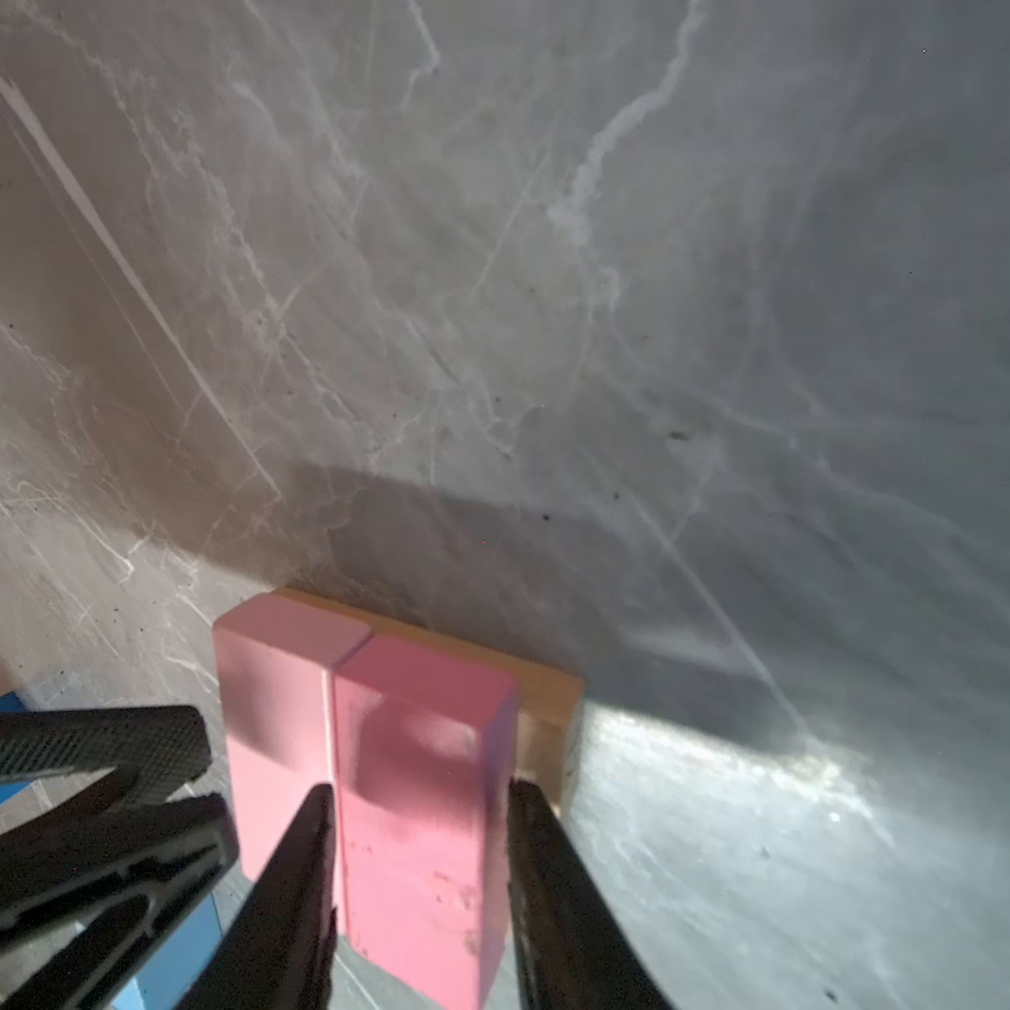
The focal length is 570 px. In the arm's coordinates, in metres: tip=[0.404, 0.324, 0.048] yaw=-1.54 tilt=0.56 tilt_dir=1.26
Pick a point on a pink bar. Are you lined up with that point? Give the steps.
Pink bar: at (422, 706)
Where the gripper would land: (419, 811)
Error right in the image ≈ 0.000 m
Error up in the image ≈ 0.019 m
Image right, in the arm's axes = (cos(yaw), sin(yaw)) = (cos(-1.54), sin(-1.54)) = (0.031, -1.000)
Image up, in the arm's axes = (-sin(yaw), cos(yaw)) = (1.000, 0.031)
Move = error right × image right + error up × image up = 0.000 × (0.031, -1.000) + 0.019 × (1.000, 0.031) = (0.019, 0.001) m
Target = tip + move = (0.404, 0.324) + (0.019, 0.001) = (0.423, 0.325) m
Distance to move = √(0.019² + 0.001²) = 0.019 m
Lined up (within 0.02 m)? 0.019 < 0.02, so yes
